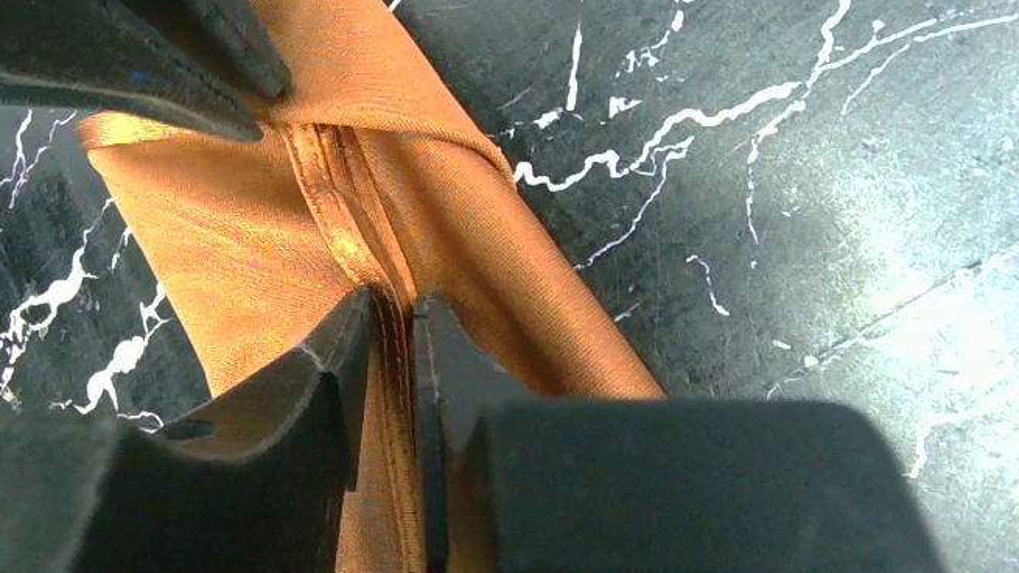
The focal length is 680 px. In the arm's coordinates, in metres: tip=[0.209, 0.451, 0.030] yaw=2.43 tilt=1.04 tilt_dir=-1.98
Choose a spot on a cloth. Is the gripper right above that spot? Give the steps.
Cloth: pixel (369, 200)
Going straight down, the gripper lands at: (387, 306)
Offset right in the picture ≈ -0.003 m
Offset up in the picture ≈ 0.023 m
Picture right, in the arm's axes = (cos(yaw), sin(yaw)) = (cos(2.43), sin(2.43)) = (-0.757, 0.653)
Picture up, in the arm's axes = (-sin(yaw), cos(yaw)) = (-0.653, -0.757)
Move = offset right · picture right + offset up · picture up = -0.003 · (-0.757, 0.653) + 0.023 · (-0.653, -0.757) = (-0.013, -0.019) m
Target = tip + move = (0.209, 0.451) + (-0.013, -0.019) = (0.196, 0.432) m
Length of the move = √((-0.013)² + (-0.019)²) = 0.023 m
Lined up (within 0.02 m)? 0.023 ≥ 0.02, so no
